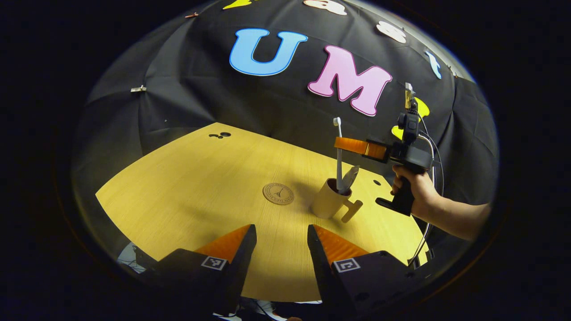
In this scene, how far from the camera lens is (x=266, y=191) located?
1.318 feet

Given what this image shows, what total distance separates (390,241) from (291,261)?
0.368m

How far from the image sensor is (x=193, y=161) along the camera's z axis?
15.79 inches

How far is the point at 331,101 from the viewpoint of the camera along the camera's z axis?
57.5 cm

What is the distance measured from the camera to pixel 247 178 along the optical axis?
1.401 ft

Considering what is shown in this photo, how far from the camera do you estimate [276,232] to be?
289mm

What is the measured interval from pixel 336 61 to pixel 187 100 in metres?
0.766

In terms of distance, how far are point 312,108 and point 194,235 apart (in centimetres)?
68.5

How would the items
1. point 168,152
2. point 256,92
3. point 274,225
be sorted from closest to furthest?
point 274,225, point 168,152, point 256,92

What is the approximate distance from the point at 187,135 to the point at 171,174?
289 millimetres

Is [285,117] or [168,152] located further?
[285,117]

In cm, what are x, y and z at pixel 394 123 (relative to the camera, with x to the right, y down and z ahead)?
(58.7, -25.4, 57.5)

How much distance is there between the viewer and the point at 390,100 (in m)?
0.507

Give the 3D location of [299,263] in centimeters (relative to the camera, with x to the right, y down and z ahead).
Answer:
(2.8, 23.3, 22.9)

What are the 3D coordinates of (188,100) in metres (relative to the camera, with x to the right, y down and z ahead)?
(-0.515, -0.387, 0.556)

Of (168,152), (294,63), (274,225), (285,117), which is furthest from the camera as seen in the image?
(285,117)

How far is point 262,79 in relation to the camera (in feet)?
1.736

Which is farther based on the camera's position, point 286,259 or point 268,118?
point 268,118

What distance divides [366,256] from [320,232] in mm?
61

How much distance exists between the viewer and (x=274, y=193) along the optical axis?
40.4cm

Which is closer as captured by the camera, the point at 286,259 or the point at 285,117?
the point at 286,259

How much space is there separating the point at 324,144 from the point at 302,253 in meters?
0.611

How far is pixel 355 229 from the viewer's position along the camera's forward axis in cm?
35.3
